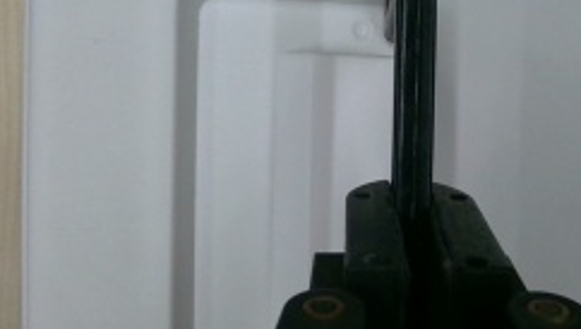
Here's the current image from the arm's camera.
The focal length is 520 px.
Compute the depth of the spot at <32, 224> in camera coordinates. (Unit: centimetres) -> Approximately 28.1 centimetres.
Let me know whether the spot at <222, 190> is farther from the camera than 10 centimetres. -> Yes.
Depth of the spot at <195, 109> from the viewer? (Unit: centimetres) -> Approximately 27.6 centimetres.
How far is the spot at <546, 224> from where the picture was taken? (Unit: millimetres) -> Approximately 305 millimetres.
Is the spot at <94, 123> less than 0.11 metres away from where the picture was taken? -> No.
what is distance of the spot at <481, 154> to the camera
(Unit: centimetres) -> Approximately 30.1 centimetres.
